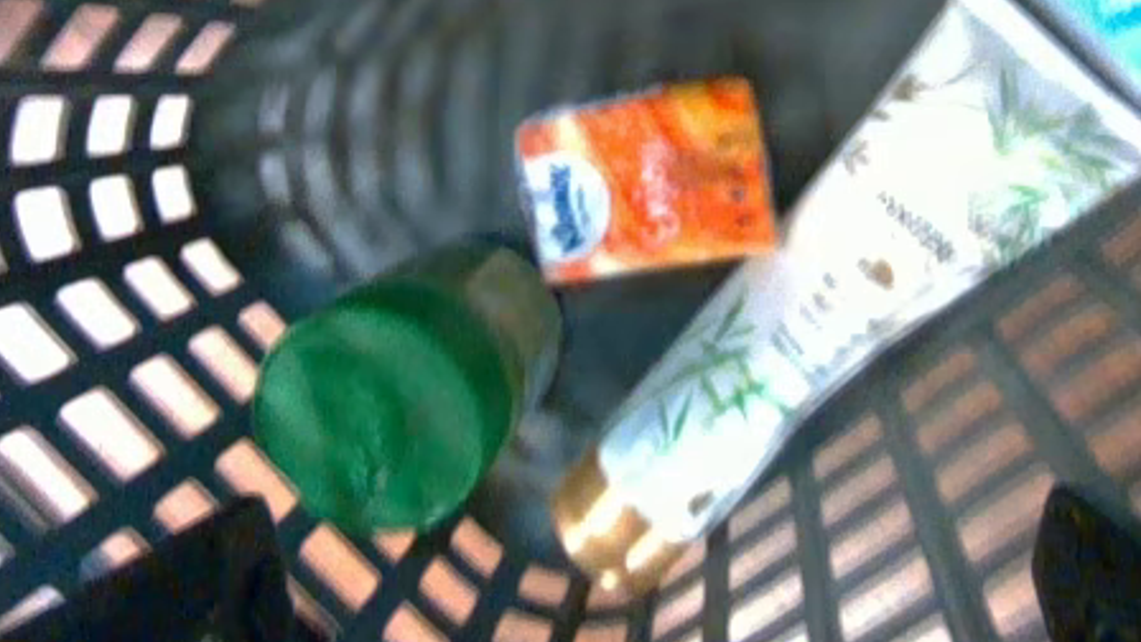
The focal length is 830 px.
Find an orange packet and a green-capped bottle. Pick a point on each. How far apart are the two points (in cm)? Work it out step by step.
Orange packet: at (643, 179), depth ≈ 25.3 cm
Green-capped bottle: at (380, 396), depth ≈ 21.2 cm
Offset across the image ≈ 8.8 cm
Depth offset = 25.3 − 21.2 = 4.1 cm
Straight-line distance = √(offset across the image² + depth offset²) = √(8.8² + 4.1²) = 9.7 cm
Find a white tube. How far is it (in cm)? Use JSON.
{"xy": [869, 268], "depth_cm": 23.5}
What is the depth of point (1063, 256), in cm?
24.5
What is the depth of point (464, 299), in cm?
23.2
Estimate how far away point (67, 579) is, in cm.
19.3
